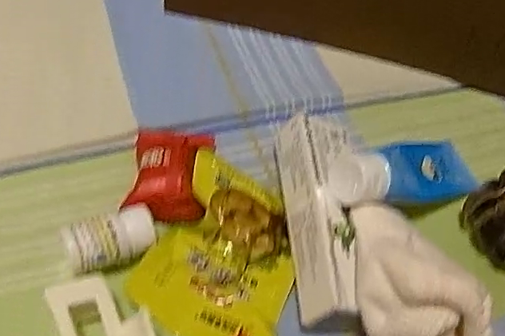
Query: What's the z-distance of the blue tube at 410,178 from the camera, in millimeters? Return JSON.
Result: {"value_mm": 336}
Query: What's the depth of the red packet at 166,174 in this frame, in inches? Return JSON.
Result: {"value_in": 13}
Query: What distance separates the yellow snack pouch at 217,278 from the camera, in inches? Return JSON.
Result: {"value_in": 12}
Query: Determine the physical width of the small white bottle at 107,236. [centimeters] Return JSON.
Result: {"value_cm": 3}
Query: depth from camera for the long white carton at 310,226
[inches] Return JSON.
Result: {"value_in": 13}
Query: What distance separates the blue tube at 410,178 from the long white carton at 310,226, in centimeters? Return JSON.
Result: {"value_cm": 7}
